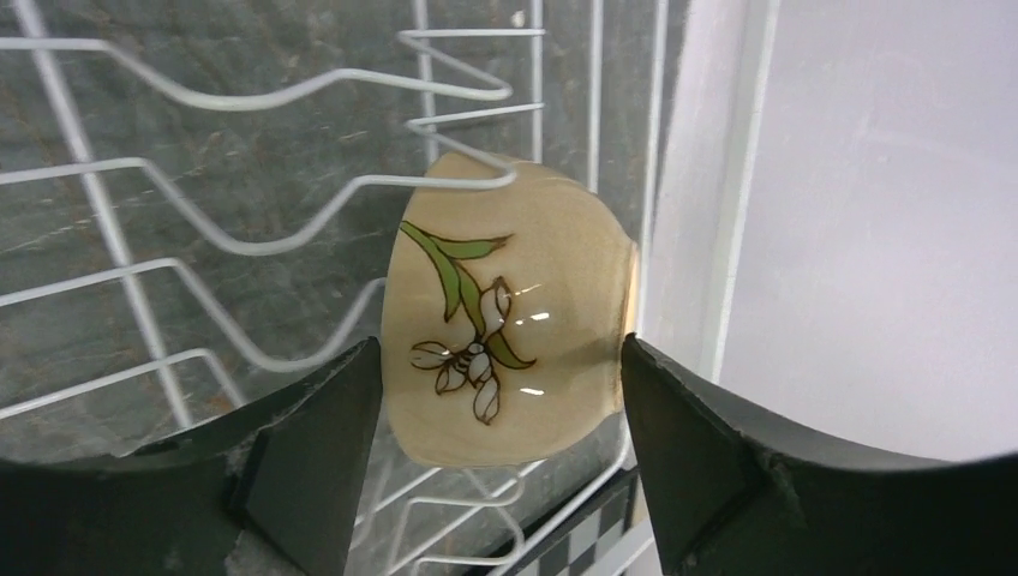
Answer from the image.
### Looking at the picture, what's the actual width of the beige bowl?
approximately 0.068 metres

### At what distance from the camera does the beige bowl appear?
approximately 0.138 metres

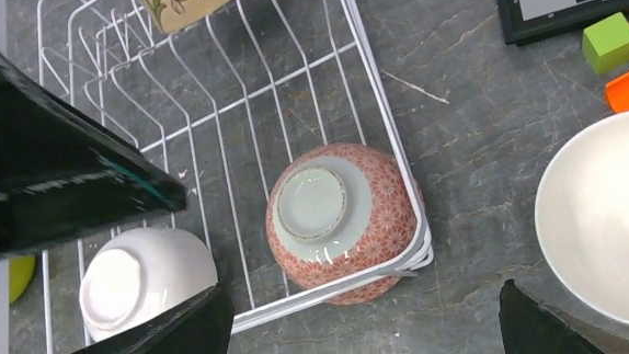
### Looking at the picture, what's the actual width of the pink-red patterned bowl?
approximately 0.095 metres

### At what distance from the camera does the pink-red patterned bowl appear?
approximately 0.286 metres

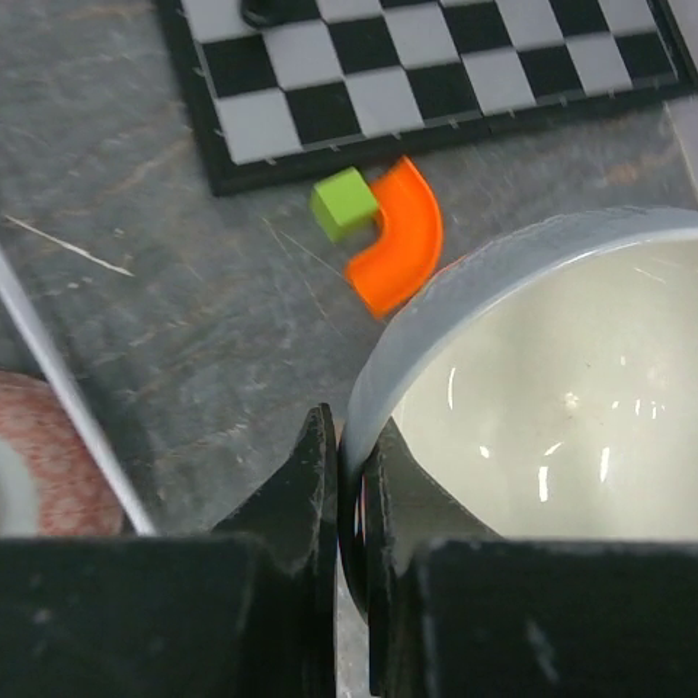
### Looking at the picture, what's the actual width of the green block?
approximately 0.031 metres

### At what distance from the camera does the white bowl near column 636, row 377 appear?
approximately 0.167 metres

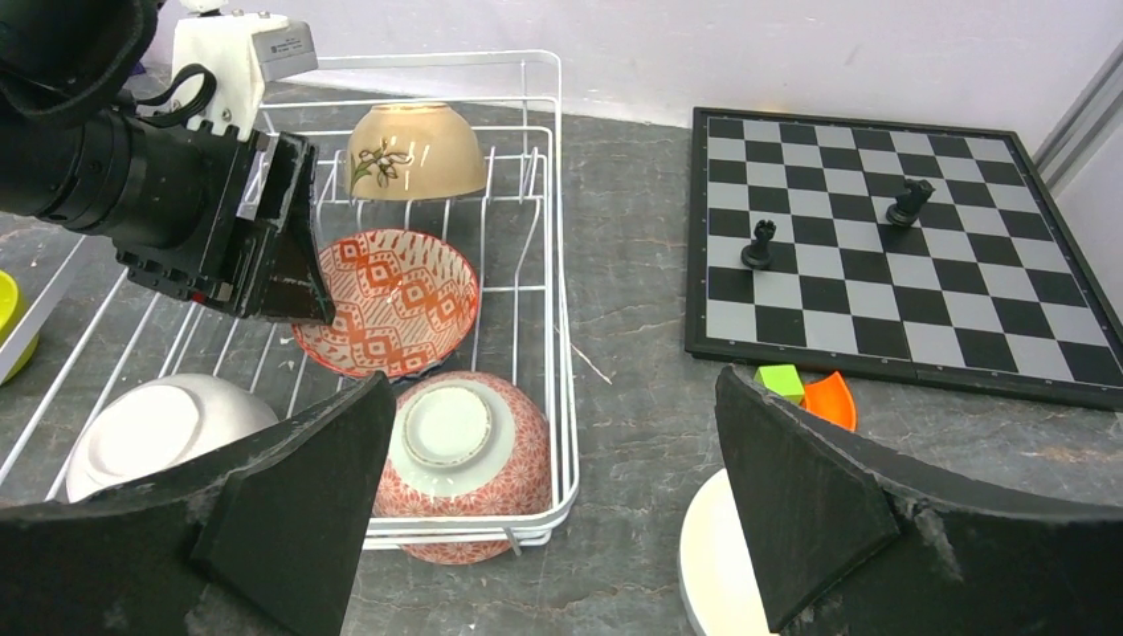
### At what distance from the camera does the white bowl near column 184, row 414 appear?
approximately 0.314 metres

